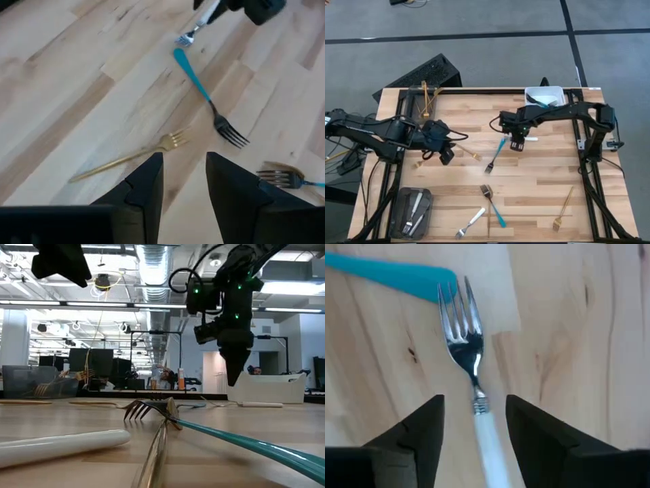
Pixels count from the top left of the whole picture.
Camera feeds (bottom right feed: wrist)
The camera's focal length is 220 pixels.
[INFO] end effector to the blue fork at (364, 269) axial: 5cm.
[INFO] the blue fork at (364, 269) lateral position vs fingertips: 7cm to the left.
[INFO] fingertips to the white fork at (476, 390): 4cm.
